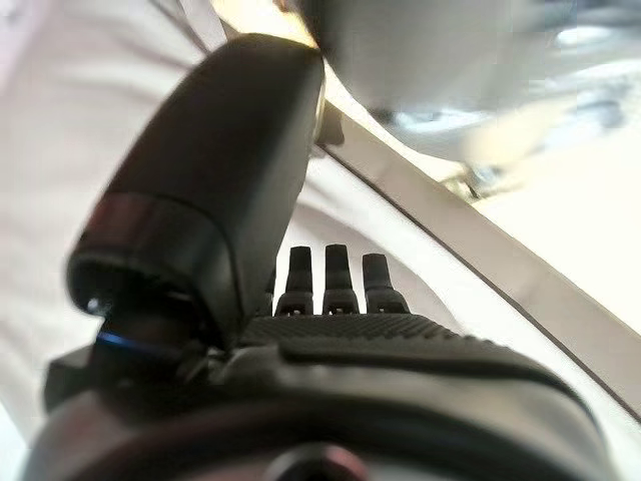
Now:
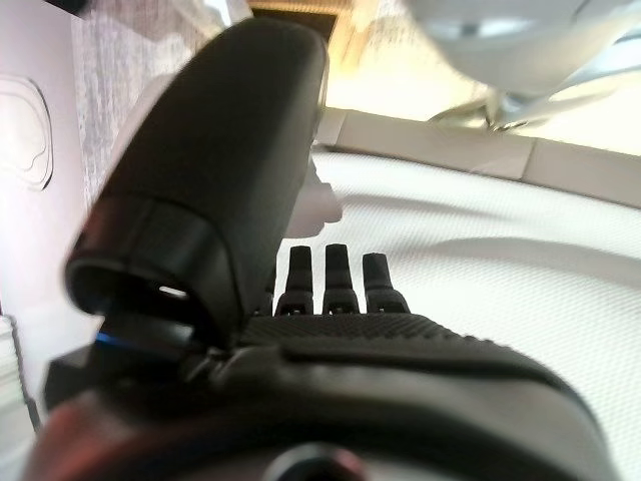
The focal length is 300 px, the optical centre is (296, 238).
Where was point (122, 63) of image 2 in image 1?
out of view
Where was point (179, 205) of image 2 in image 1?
on the gripper
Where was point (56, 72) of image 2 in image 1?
out of view
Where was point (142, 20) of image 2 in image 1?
out of view
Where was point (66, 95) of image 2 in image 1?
out of view
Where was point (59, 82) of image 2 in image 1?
out of view
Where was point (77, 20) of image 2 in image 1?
out of view
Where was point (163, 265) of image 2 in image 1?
on the gripper
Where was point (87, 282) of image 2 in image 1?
on the gripper
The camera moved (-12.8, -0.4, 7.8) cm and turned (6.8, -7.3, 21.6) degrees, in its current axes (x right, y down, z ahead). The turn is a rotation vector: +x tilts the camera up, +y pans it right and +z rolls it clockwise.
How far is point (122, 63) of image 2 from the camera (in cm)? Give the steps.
In image 1: out of view, so can't triangulate
Depth by eye ≈ 108.7 cm
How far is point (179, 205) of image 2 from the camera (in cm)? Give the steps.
In image 1: it moves with the camera, so can't triangulate
Depth by eye ≈ 5.1 cm
